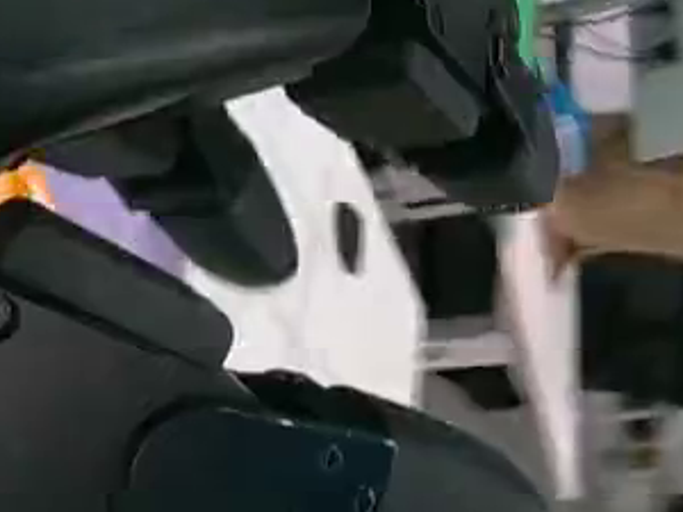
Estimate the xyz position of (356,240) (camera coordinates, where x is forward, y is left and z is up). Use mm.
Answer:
(726, -12, 13)

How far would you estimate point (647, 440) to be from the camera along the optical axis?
191.80 inches

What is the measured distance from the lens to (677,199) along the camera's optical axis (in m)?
1.27

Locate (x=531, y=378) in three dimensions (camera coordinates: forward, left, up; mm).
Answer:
(1210, -259, -168)

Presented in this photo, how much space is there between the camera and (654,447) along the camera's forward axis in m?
4.85

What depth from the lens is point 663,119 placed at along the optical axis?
128.5cm

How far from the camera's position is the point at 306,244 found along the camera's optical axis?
62.4 cm

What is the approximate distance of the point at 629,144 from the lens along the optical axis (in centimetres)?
135.8

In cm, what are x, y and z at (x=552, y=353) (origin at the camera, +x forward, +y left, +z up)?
(134.4, -31.9, -14.9)

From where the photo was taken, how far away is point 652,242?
1330 mm

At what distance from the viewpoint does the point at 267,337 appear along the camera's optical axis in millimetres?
545

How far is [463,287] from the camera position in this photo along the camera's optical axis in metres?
1.77
